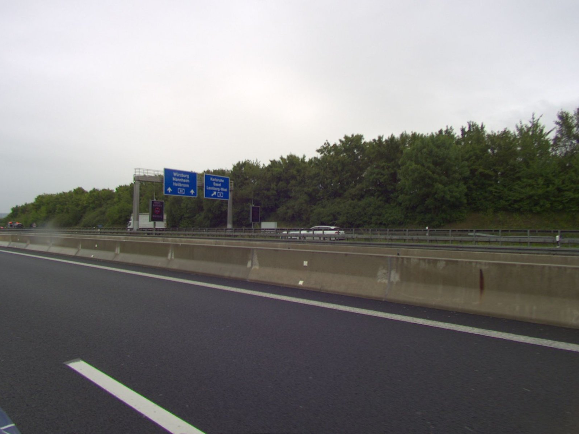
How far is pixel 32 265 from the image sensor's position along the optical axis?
41.7ft

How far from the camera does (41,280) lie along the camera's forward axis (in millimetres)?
9204

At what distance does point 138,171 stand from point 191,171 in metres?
8.02

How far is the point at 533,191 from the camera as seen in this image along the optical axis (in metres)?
36.3

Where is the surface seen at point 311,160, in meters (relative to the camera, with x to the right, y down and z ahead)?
(3.34, -8.38, 55.72)

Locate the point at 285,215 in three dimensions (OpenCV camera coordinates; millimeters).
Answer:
(-686, -318, 55830)

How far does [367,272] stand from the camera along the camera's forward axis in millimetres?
7045

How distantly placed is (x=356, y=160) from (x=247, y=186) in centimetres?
2228

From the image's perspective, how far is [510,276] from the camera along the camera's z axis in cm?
567

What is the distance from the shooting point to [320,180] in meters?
53.5

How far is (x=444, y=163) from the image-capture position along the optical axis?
3941cm

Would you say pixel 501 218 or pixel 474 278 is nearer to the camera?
pixel 474 278

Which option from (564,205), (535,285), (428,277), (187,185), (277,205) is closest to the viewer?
(535,285)

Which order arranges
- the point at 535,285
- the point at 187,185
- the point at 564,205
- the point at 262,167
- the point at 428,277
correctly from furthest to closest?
1. the point at 262,167
2. the point at 187,185
3. the point at 564,205
4. the point at 428,277
5. the point at 535,285

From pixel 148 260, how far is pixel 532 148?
42.4m

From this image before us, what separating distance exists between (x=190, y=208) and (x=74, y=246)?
5212cm

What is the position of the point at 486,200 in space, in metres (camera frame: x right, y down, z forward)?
(21.52, -1.78, 41.21)

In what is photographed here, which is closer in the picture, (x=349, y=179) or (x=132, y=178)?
(x=132, y=178)

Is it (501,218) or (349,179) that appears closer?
(501,218)

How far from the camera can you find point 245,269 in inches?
352

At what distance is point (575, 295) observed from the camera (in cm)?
521

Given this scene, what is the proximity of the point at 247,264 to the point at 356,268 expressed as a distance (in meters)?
2.96

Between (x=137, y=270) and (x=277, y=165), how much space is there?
173 feet
